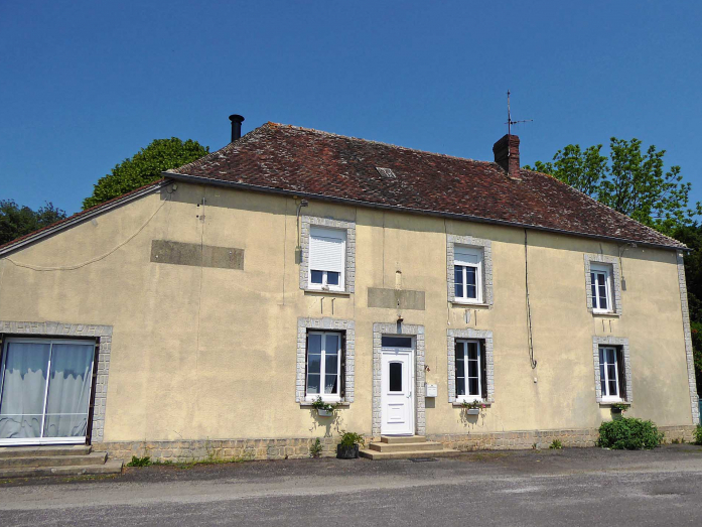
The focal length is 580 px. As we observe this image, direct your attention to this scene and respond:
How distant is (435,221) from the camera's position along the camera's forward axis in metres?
13.4

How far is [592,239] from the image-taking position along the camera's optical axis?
15.0 meters

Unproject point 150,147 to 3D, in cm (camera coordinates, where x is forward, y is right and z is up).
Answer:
(2234, -770, 445)

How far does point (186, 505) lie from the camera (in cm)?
709

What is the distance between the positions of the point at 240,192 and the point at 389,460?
6.09 meters

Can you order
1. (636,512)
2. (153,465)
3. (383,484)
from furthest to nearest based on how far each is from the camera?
(153,465), (383,484), (636,512)

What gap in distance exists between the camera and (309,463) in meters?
10.8

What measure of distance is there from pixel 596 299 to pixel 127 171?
661 inches

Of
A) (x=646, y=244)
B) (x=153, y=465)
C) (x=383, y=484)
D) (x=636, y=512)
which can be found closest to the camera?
(x=636, y=512)

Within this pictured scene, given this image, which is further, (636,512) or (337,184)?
(337,184)

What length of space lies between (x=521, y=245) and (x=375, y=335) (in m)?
4.53

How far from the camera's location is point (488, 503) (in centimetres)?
743

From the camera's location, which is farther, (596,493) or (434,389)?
(434,389)

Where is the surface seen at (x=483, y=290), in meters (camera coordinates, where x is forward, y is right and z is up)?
(13.68, 3.14, -0.64)

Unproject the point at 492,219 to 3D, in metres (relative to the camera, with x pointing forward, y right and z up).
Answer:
(13.79, 3.36, 1.06)

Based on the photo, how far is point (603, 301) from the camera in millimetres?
15121

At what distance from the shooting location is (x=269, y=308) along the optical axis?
11629 mm

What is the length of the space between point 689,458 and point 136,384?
1115cm

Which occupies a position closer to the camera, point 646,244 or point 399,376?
point 399,376

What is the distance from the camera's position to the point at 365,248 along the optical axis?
498 inches

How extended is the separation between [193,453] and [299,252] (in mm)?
4352

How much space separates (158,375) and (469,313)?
6.85m

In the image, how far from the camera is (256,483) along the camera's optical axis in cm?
870
